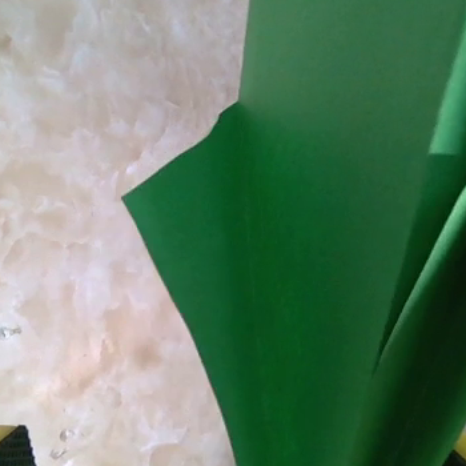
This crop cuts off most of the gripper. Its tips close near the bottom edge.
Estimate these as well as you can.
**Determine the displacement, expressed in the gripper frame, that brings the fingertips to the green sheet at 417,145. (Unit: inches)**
1.0 to the right, 2.2 up, 0.1 forward

